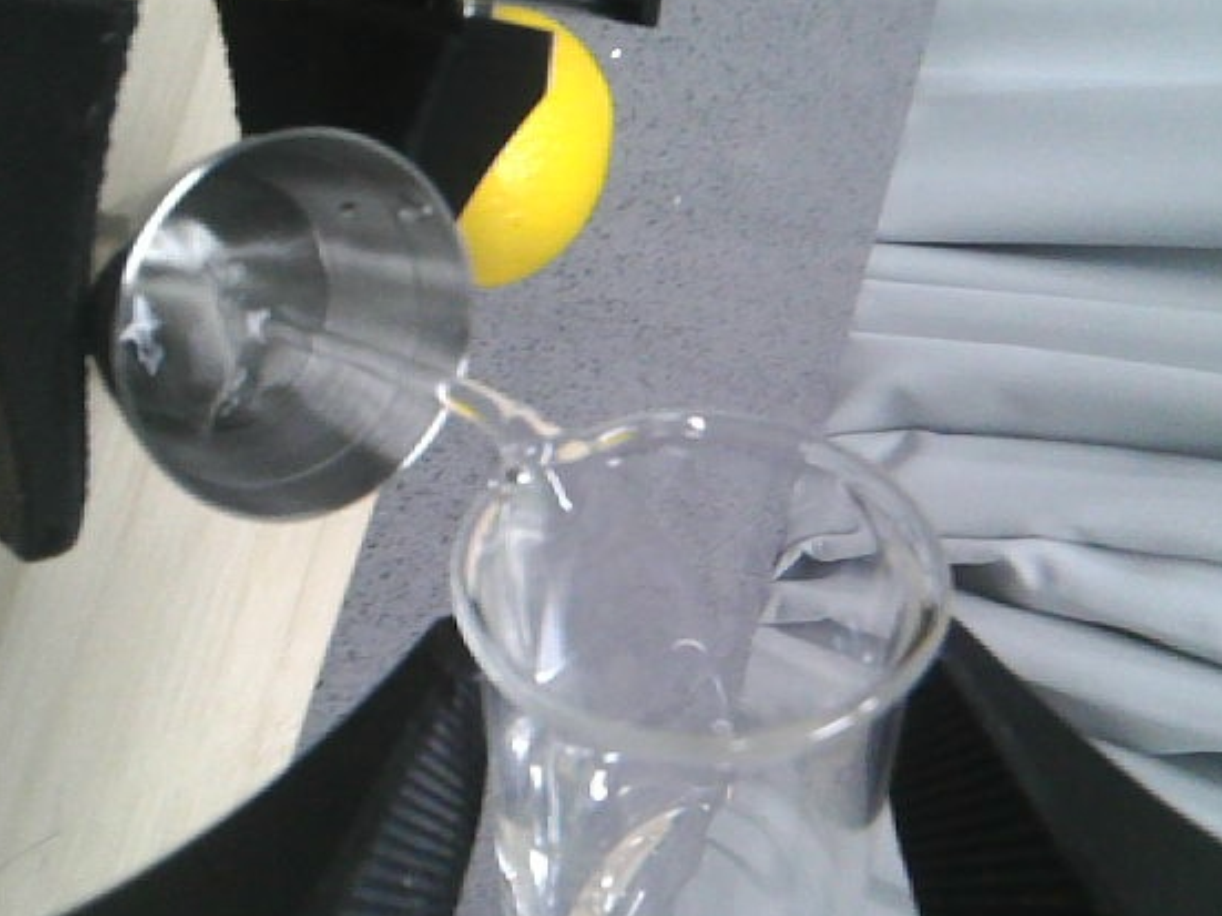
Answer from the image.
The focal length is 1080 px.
* **width across the jigger (centimetres):** 4.3
